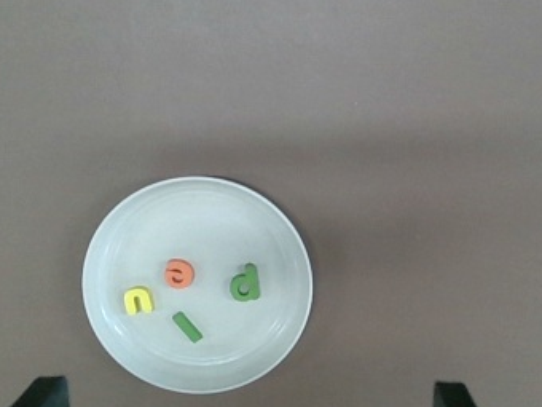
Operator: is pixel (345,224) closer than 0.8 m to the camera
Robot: Yes
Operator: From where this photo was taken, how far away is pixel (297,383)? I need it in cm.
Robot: About 58.4 cm
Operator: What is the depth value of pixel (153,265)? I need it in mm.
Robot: About 556 mm
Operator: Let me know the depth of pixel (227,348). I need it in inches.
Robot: About 22.4 in
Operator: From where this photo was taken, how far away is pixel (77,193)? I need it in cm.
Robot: About 54.8 cm
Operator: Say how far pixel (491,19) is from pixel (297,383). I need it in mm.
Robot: About 369 mm
